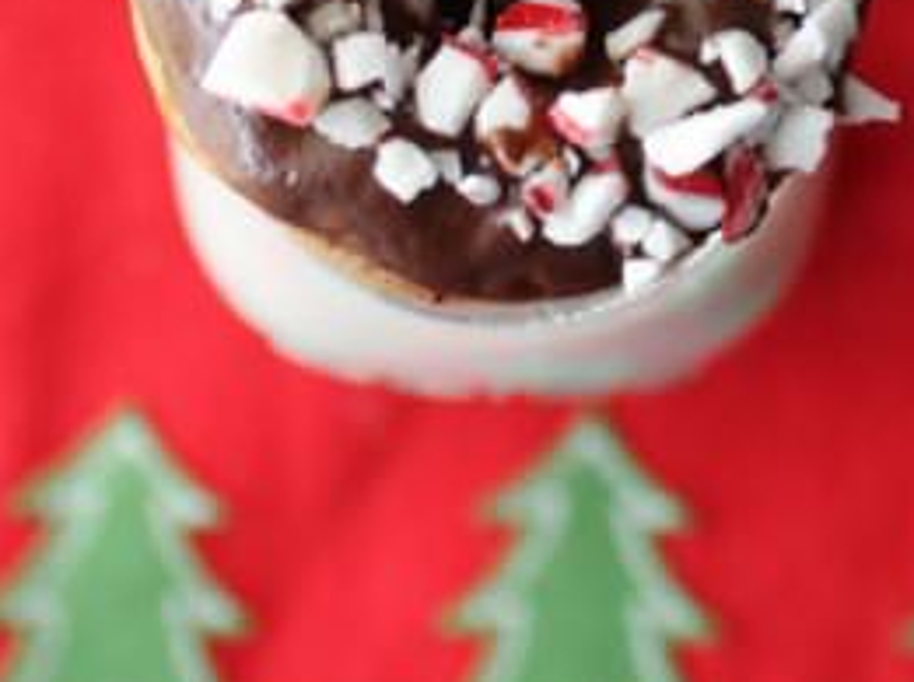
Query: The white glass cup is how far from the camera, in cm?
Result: 46.0
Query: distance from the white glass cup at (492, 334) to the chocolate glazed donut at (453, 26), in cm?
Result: 5.1
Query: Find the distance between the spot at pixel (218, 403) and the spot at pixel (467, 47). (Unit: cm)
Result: 13.7
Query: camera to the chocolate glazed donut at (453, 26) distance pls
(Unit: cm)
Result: 42.6
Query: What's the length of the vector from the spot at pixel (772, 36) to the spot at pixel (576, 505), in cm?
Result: 14.1
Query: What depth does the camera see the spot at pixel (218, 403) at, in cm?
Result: 53.6
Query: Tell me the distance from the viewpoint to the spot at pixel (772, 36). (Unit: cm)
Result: 41.2
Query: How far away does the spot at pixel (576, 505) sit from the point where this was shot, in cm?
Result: 53.4
